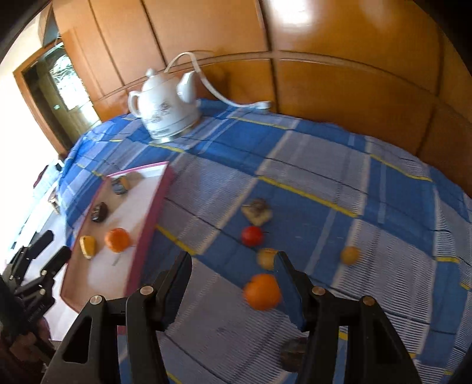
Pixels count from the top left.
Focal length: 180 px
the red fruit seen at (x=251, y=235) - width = 3 centimeters.
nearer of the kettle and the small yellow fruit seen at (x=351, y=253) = The small yellow fruit.
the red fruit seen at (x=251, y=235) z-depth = 21 centimeters.
